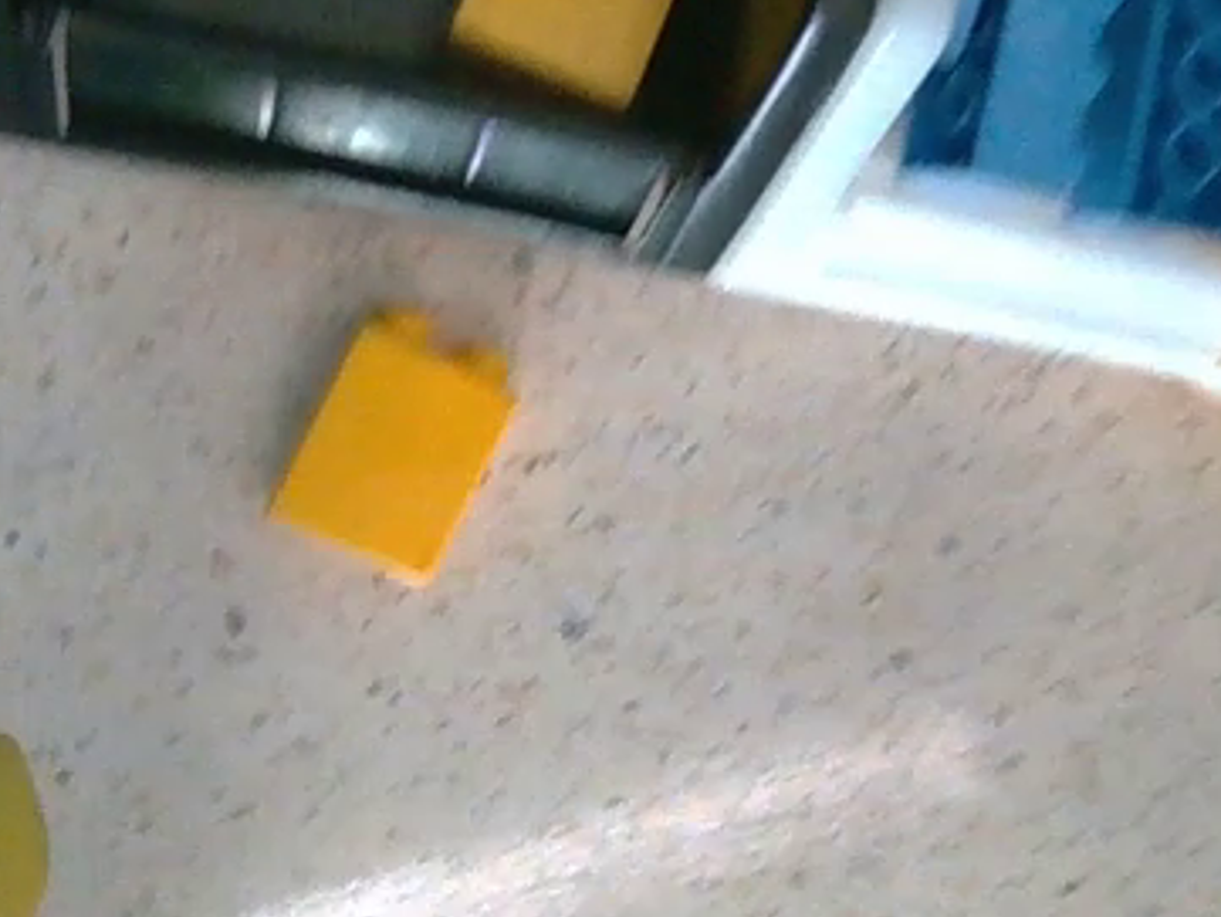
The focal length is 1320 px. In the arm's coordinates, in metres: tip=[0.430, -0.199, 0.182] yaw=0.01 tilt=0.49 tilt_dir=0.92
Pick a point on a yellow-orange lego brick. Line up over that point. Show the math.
Yellow-orange lego brick: pixel (387, 468)
Where the gripper would land: (430, 456)
Error right in the picture ≈ -0.008 m
Error up in the picture ≈ -0.002 m
Picture right, in the arm's axes = (cos(yaw), sin(yaw)) = (cos(0.01), sin(0.01)) = (1.000, 0.010)
Picture up, in the arm's axes = (-sin(yaw), cos(yaw)) = (-0.010, 1.000)
Move = error right × picture right + error up × picture up = -0.008 × (1.000, 0.010) + (-0.002) × (-0.010, 1.000) = (-0.008, -0.002) m
Target = tip + move = (0.430, -0.199) + (-0.008, -0.002) = (0.422, -0.201) m
Distance to move = √((-0.008)² + (-0.002)²) = 0.008 m
Lined up already (within 0.02 m)? 0.008 < 0.02, so yes
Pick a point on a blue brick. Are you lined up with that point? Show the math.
Blue brick: pixel (1199, 38)
Where the gripper would land: (430, 456)
Error right in the picture ≈ 0.145 m
Error up in the picture ≈ 0.077 m
Picture right, in the arm's axes = (cos(yaw), sin(yaw)) = (cos(0.01), sin(0.01)) = (1.000, 0.010)
Picture up, in the arm's axes = (-sin(yaw), cos(yaw)) = (-0.010, 1.000)
Move = error right × picture right + error up × picture up = 0.145 × (1.000, 0.010) + 0.077 × (-0.010, 1.000) = (0.144, 0.078) m
Target = tip + move = (0.430, -0.199) + (0.144, 0.078) = (0.574, -0.121) m
Distance to move = √(0.144² + 0.078²) = 0.164 m
Lined up (within 0.02 m)? 0.164 ≥ 0.02, so no
